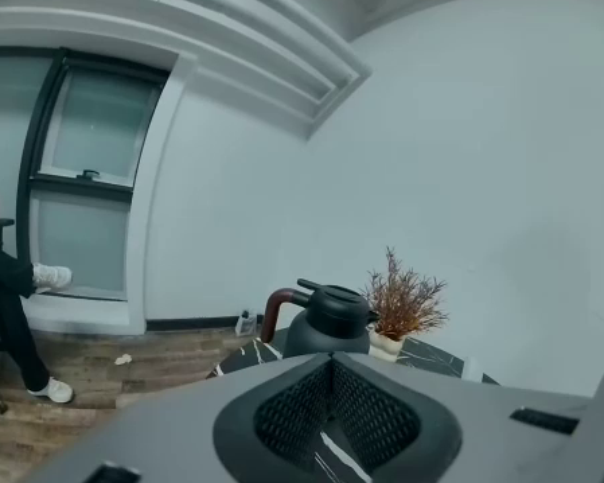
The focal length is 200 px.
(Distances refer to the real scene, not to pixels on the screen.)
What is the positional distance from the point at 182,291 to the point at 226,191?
2.507 ft

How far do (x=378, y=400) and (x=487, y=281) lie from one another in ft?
2.320

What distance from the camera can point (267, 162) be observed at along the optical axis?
141.8 cm

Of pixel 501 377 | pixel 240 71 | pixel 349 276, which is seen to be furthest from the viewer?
pixel 240 71

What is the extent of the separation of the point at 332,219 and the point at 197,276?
102.2 centimetres

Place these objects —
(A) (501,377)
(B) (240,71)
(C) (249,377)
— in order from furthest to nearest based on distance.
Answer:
1. (B) (240,71)
2. (A) (501,377)
3. (C) (249,377)

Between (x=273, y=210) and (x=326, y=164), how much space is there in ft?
1.725

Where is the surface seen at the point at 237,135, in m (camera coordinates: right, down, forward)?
(-0.441, -0.705, 1.271)

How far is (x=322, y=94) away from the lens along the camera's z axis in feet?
4.660

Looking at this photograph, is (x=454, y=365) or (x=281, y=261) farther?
(x=281, y=261)

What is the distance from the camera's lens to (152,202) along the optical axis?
44.56 inches

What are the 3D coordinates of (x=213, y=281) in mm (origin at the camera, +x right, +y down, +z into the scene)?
(-659, 292, 1451)

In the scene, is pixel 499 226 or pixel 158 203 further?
pixel 158 203

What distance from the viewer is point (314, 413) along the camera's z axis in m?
0.081

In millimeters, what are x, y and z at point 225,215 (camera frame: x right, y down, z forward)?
(-529, -176, 1381)

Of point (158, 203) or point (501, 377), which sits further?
point (158, 203)

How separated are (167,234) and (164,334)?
743mm

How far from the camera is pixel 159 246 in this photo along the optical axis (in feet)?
3.982

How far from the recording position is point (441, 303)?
23.76 inches

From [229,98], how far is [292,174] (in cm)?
68.7

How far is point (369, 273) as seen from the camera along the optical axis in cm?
89.1

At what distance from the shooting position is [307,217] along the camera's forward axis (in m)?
1.354

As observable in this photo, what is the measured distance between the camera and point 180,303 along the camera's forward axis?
1.364m
